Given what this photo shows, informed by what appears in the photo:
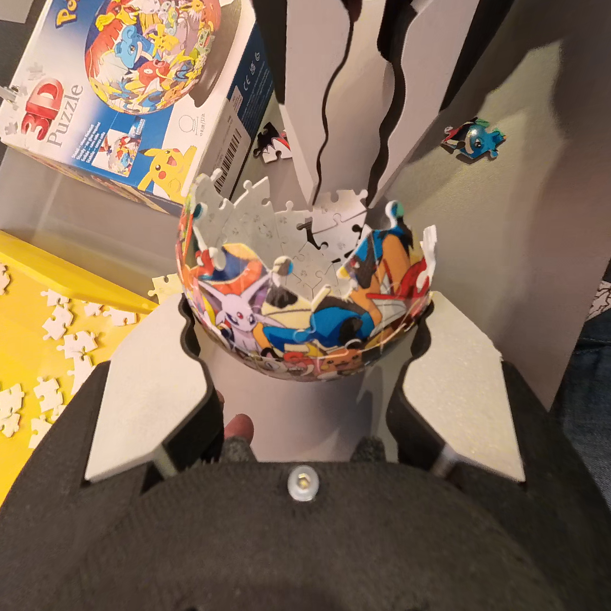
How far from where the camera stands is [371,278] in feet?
0.247

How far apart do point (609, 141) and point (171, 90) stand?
307 millimetres

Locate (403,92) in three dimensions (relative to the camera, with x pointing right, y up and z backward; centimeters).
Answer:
(4.6, 10.0, -12.0)

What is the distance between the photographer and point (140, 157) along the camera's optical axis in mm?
192

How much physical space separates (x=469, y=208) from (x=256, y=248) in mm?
158

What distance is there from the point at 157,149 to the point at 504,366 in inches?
9.60

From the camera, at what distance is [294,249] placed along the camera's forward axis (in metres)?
0.199

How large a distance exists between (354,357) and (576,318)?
17.9 cm

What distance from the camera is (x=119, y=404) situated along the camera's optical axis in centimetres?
6.8

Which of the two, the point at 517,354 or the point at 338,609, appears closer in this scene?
the point at 338,609

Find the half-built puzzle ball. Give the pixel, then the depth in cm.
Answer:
(297, 317), 7.7 cm

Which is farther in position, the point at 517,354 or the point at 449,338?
the point at 517,354

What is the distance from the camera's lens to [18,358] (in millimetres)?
261

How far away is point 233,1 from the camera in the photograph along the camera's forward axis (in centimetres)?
18.5

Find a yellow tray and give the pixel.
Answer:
(66,274)

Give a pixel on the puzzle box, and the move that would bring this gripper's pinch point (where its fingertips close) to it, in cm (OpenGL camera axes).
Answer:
(132, 82), offset (-13.3, 16.1, -5.5)

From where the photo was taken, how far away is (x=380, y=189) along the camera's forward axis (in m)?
0.157

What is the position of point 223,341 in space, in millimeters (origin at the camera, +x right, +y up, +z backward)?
(-30, -13, -94)

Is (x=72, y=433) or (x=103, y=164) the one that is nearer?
(x=72, y=433)

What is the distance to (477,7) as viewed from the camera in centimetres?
9.7
